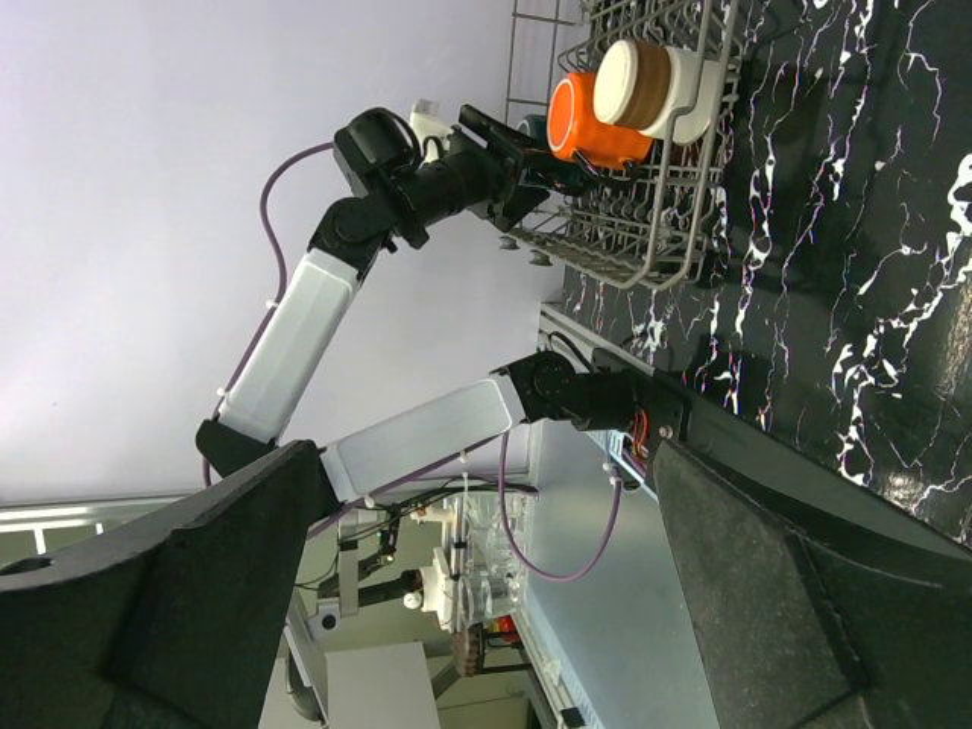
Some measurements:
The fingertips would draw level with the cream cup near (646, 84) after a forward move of 15.7 inches.
